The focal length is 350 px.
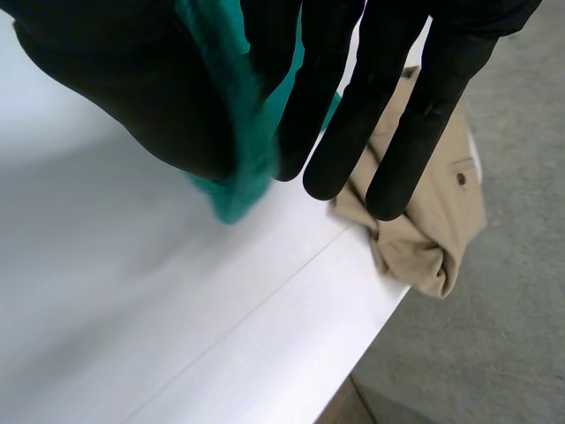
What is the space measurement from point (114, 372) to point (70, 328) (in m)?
0.040

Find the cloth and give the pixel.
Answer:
[238, 169]

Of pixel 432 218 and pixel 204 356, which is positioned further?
pixel 432 218

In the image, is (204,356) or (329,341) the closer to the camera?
(204,356)

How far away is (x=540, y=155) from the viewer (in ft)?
2.070

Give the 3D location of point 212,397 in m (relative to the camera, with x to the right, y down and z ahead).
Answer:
(-0.050, 0.142, 0.259)

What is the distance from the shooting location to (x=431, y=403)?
44.19 inches

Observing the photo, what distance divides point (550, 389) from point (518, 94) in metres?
0.702

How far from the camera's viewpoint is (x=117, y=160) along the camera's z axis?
0.235m

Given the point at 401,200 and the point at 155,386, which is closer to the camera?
the point at 401,200

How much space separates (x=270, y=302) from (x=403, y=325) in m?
0.881

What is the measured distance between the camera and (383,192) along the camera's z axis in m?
0.123

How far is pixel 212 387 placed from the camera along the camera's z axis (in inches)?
10.24

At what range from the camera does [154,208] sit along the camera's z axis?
0.247 m

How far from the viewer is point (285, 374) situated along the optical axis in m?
0.306

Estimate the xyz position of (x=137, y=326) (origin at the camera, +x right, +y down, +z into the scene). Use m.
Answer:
(-0.095, 0.078, 0.231)

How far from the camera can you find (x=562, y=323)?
2.420 ft

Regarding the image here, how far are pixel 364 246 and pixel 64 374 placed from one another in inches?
11.85
